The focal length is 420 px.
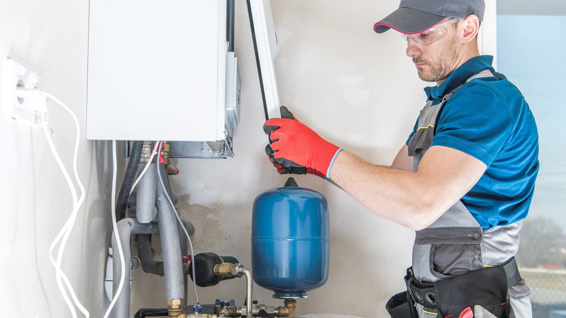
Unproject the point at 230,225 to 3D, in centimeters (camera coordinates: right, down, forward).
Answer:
(-19, 24, 151)

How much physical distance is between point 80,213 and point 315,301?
90 centimetres

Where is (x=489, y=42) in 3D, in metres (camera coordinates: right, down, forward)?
(0.77, -0.43, 1.56)

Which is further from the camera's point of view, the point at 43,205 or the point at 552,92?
the point at 552,92

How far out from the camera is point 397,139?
1.57 metres

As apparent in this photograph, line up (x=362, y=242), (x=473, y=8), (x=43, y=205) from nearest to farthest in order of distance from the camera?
(x=43, y=205) → (x=473, y=8) → (x=362, y=242)

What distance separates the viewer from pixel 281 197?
3.95ft

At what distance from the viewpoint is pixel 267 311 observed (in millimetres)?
1234

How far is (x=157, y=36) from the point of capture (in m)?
0.98

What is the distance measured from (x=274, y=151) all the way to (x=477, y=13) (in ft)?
2.07

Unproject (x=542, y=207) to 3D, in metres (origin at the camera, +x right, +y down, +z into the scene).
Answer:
(0.97, 0.18, 1.56)

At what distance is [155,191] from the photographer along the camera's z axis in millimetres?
1067

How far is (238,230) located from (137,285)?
15.2 inches

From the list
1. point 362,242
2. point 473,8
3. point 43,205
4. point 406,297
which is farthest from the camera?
point 362,242

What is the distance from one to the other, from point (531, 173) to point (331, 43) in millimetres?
851

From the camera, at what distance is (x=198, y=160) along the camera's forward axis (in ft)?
4.99

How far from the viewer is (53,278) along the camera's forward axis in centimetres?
76

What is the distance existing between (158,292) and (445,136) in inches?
42.9

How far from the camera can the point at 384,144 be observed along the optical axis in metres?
1.57

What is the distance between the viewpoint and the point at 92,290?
3.27ft

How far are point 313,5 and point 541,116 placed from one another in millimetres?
959

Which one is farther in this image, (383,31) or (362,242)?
(362,242)

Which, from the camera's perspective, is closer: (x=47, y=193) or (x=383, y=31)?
(x=47, y=193)
